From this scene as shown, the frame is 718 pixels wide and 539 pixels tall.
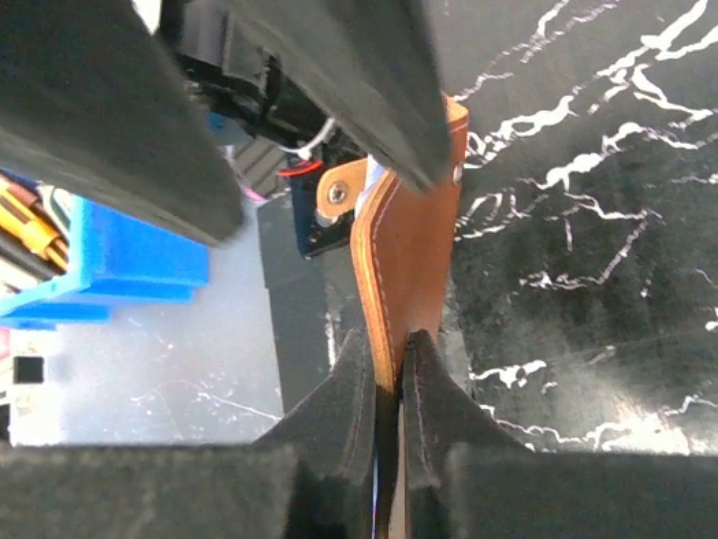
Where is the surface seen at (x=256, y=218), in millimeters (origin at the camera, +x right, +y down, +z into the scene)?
(-78, -40, 463)

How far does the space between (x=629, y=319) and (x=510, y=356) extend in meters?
0.066

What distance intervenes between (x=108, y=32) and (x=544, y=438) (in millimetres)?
268

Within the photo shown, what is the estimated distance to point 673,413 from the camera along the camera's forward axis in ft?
0.843

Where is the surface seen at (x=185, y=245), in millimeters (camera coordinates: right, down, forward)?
(-138, -19, 484)

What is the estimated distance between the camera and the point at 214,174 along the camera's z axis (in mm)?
119

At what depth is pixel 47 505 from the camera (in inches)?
1.29

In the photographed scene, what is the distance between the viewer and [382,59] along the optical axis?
0.075m

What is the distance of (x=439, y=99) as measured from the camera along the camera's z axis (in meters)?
0.089

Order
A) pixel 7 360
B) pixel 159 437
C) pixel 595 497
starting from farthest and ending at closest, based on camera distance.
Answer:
pixel 7 360 → pixel 159 437 → pixel 595 497

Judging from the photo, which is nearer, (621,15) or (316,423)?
(316,423)

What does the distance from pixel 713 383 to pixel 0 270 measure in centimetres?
53.2

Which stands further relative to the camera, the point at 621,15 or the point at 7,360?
the point at 7,360

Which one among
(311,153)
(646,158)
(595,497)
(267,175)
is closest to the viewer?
(595,497)

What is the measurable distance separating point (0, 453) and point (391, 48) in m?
0.063

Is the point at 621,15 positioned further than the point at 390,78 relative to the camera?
Yes

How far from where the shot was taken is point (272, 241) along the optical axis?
44.7 cm

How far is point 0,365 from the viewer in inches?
27.84

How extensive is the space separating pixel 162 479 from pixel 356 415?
2.29 inches

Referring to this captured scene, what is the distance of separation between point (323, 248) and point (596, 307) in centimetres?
19.0

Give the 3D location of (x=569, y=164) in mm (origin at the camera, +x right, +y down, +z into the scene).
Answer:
(110, -55, 302)

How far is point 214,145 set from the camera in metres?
0.121

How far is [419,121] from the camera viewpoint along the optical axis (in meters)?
0.083
